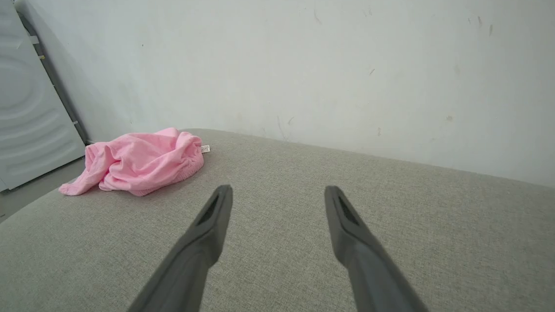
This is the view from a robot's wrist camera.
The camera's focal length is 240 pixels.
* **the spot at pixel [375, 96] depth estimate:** 50 centimetres.
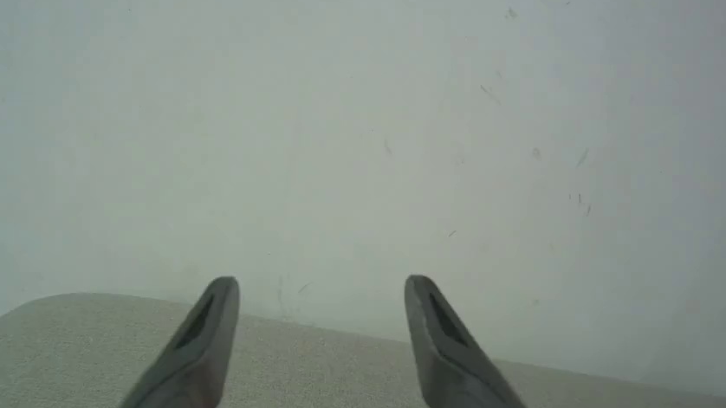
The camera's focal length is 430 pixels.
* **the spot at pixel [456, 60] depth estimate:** 57 centimetres.
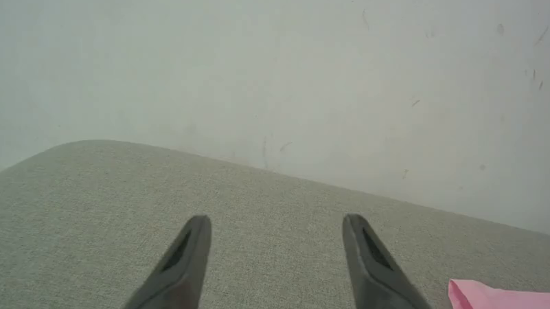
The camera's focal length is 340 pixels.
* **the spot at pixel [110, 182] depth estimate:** 39 centimetres.
